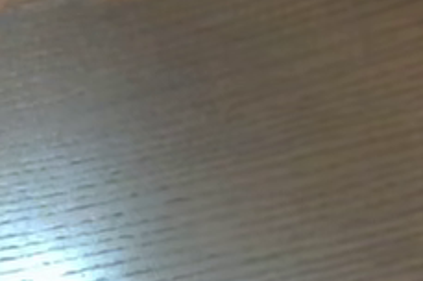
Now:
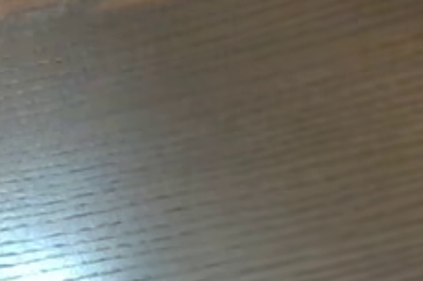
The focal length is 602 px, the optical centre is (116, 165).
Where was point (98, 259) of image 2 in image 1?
[100, 251]
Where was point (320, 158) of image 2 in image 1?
[322, 146]
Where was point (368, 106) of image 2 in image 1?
[370, 93]
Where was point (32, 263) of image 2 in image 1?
[34, 256]
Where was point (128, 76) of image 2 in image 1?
[127, 66]
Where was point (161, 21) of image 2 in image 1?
[160, 10]
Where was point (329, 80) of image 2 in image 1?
[331, 67]
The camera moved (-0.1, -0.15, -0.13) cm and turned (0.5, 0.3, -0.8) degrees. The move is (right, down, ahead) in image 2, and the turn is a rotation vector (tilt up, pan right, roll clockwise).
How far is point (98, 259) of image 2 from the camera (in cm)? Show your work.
Same point in image 1: (100, 251)
Lens distortion: small
Corrected for the turn = (100, 251) rotated by (-0.5, -0.3, 0.8) degrees = (96, 256)
Shift in y = 256 - 259 = -3 px, too small to triangulate
Estimated depth: about 24.4 cm
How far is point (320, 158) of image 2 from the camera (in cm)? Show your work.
Same point in image 1: (322, 146)
Lens distortion: small
Corrected for the turn = (322, 146) rotated by (-0.5, -0.3, 0.8) degrees = (319, 154)
Shift in y = 154 - 158 = -4 px, too small to triangulate
Estimated depth: about 22.9 cm
